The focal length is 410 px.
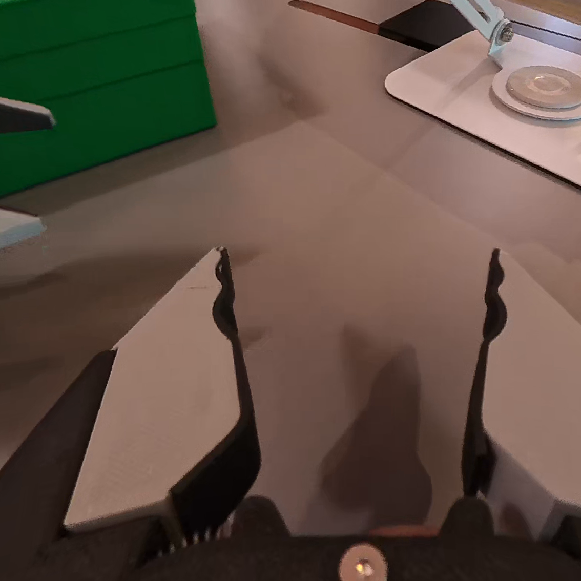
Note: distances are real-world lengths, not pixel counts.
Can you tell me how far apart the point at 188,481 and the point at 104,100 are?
0.28m

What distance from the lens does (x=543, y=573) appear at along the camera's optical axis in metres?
0.04

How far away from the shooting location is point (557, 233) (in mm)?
218

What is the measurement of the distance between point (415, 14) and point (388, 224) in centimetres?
31.9

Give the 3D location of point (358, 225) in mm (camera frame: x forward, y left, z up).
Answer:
(245, -44, 40)

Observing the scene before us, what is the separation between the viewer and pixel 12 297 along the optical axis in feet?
0.81

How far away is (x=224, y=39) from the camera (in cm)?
42.4

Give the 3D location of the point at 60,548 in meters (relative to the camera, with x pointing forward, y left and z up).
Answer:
(0.062, 0.029, -0.034)

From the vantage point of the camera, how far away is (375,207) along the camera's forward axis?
25.2 centimetres

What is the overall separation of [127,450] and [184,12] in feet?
0.89

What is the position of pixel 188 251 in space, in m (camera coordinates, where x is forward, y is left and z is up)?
(0.251, 0.054, 0.023)

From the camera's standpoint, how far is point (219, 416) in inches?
3.02

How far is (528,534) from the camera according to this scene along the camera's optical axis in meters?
0.06

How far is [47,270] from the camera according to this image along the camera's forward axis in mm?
257

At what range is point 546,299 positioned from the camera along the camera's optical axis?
0.10 m
